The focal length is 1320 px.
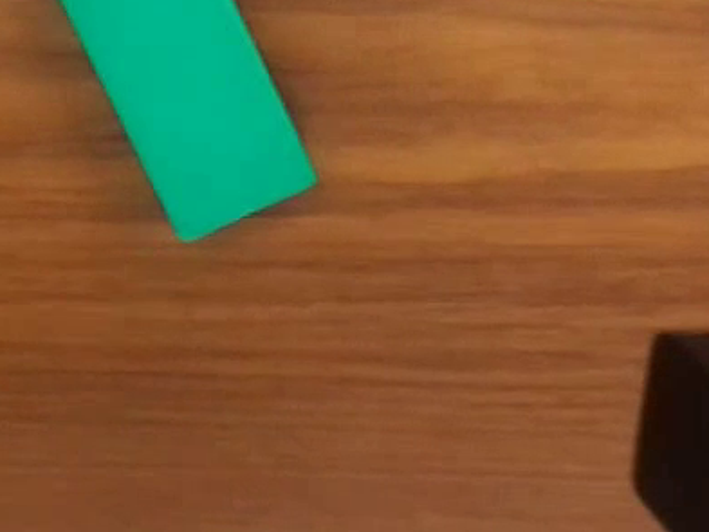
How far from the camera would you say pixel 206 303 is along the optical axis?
0.951ft

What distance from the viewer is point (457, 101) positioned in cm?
28.5

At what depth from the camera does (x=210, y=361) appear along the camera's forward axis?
293 millimetres

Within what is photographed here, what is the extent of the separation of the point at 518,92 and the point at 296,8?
0.049 meters

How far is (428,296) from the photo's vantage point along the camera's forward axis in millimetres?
295

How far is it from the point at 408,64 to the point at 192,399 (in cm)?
8.6

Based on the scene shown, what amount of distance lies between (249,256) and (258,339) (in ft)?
0.062

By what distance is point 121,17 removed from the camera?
0.243m

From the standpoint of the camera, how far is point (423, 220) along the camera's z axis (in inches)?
11.45

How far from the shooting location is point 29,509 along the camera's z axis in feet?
0.973

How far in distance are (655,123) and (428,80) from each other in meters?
0.047

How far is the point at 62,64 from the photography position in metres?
0.273

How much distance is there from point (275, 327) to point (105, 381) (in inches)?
1.55

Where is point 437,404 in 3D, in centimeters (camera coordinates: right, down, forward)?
(1.7, 3.0, 30.1)

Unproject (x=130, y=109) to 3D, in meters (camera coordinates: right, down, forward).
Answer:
(-0.042, -0.030, 0.246)

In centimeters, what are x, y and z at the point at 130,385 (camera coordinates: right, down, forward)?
(-5.0, 2.7, 29.2)

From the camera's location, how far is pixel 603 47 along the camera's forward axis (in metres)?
0.286

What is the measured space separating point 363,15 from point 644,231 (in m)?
0.075
